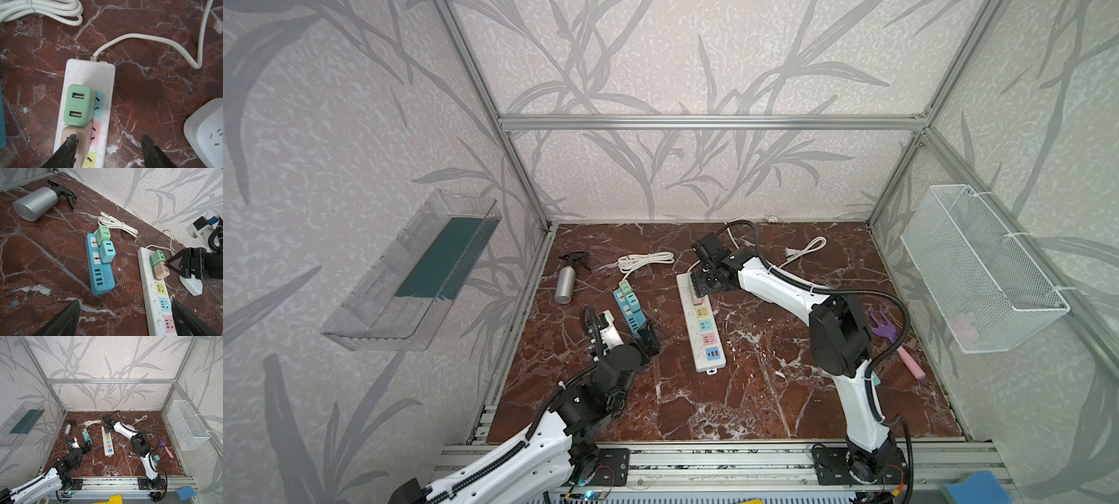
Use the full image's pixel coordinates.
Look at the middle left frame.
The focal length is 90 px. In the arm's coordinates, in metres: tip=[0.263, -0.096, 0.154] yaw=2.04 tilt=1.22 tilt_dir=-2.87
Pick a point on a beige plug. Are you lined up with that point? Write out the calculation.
Beige plug: at (161, 270)
Where the gripper would land if lowered straight down: (90, 322)
Error right in the image ~ 0.166 m
Error up in the image ~ 0.119 m
Image right, in the arm's axes = (cos(yaw), sin(yaw)) = (cos(2.04), sin(2.04)) = (-0.452, 0.892)
Image up, in the arm's axes = (-sin(yaw), cos(yaw)) = (-0.892, -0.452)
Move = error right * image right + error up * image up = 0.166 * (-0.452, 0.892) + 0.119 * (-0.892, -0.452) = (-0.181, 0.094) m
Target = tip + move = (0.263, -0.096) + (-0.181, 0.094) = (0.082, -0.002) m
Distance to move = sqrt((-0.181)**2 + 0.094**2) = 0.204 m
Lined up (within 0.02 m)? 0.204 >= 0.02, so no
